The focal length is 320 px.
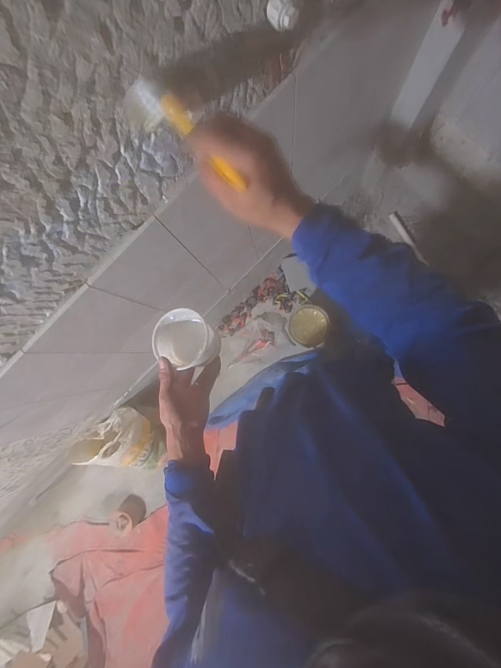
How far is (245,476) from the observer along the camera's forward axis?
44.2 cm

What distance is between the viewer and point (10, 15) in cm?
22.9

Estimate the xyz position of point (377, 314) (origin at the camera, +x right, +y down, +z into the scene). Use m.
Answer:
(0.144, -0.023, 0.364)

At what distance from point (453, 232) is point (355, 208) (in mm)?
414

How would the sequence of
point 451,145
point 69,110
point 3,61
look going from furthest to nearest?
point 451,145
point 69,110
point 3,61

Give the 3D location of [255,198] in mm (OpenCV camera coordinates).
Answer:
(5, -133, 315)

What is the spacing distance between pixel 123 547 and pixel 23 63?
171.1 cm

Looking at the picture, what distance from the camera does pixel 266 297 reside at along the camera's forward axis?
1.458m

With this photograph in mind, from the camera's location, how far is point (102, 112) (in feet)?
1.087

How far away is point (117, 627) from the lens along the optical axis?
1.433 metres

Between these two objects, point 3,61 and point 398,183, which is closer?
point 3,61

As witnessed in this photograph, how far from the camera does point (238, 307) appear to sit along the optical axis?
4.862 ft

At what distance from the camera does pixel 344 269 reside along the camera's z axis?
13.83 inches

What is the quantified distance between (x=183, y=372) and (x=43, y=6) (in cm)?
41.2

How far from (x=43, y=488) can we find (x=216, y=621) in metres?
1.517

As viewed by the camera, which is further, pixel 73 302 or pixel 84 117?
pixel 73 302

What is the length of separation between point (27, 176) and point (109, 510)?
1.584 metres

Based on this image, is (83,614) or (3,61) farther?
(83,614)

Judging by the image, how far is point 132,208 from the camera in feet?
1.569

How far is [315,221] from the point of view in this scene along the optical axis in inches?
13.11

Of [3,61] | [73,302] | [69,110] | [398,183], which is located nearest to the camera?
[3,61]

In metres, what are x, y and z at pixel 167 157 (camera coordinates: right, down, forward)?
(-0.116, -0.247, 0.448)

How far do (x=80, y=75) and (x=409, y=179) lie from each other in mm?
1376
